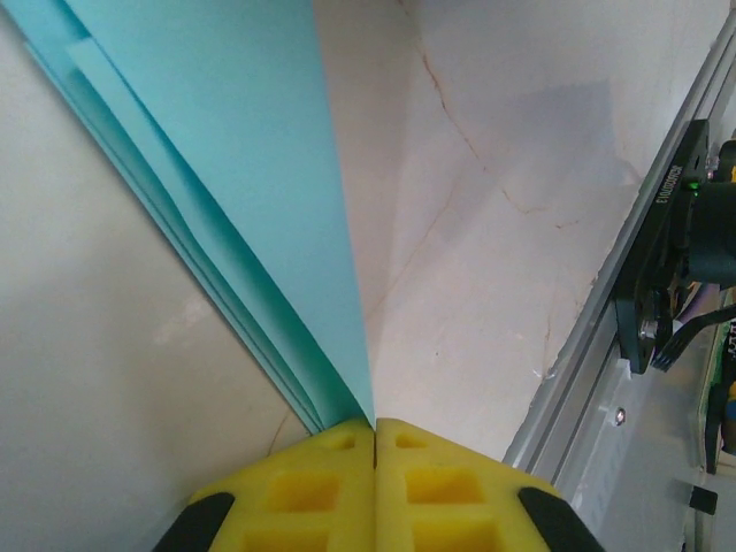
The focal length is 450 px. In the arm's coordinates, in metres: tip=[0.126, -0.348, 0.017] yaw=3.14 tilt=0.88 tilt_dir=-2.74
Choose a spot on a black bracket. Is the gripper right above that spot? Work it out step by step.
Black bracket: at (673, 184)
Spot straight below the gripper: (359, 436)
Gap right in the image ≈ 0.271 m
Gap up in the image ≈ 0.060 m
Image right, in the arm's axes = (cos(yaw), sin(yaw)) = (cos(3.14), sin(3.14)) = (-1.000, 0.002)
Image up, in the arm's axes = (-sin(yaw), cos(yaw)) = (-0.002, -1.000)
Move = gap right * image right + gap up * image up = 0.271 * (-1.000, 0.002) + 0.060 * (-0.002, -1.000) = (-0.271, -0.059) m
Target = tip + move = (0.126, -0.348) + (-0.271, -0.059) = (-0.145, -0.407) m
Distance to move = sqrt((-0.271)^2 + (-0.059)^2) = 0.277 m
Lined up (within 0.02 m)? 0.277 >= 0.02, so no
